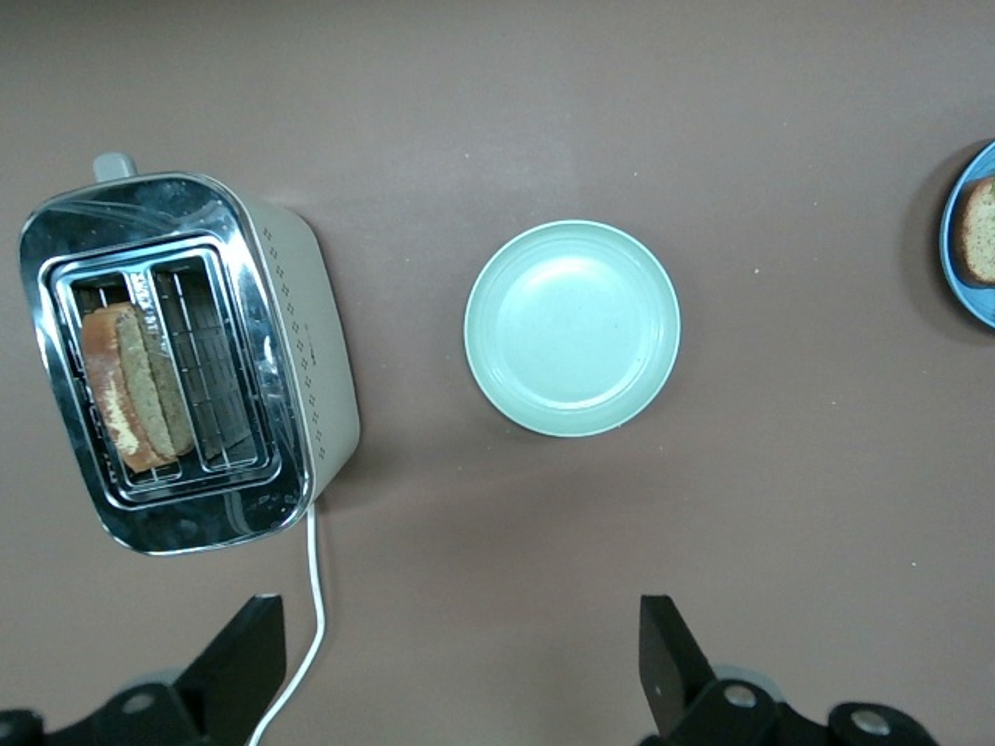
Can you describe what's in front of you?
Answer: A white and chrome toaster with a slice of bread in one slot sits on a plain grey-brown surface, with an empty mint-green plate in the middle and part of a blue plate holding bread at the right edge.
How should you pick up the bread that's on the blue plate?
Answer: Grip it gently by its sides so that the soft bread isn't squashed or torn.
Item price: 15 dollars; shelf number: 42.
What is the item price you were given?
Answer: The item price is 15 dollars.
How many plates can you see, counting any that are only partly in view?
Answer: I can see two plates.
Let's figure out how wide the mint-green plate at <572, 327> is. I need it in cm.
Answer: roughly 20.1 centimeters
